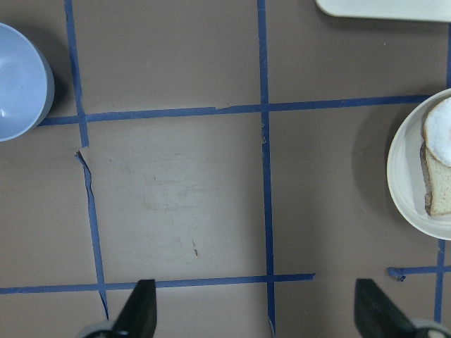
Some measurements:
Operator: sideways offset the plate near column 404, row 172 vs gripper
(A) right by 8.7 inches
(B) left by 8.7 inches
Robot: (A)
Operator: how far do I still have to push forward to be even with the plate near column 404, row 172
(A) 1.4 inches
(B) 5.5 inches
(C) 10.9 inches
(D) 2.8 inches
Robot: (C)
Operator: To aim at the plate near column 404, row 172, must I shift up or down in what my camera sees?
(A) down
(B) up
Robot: (B)
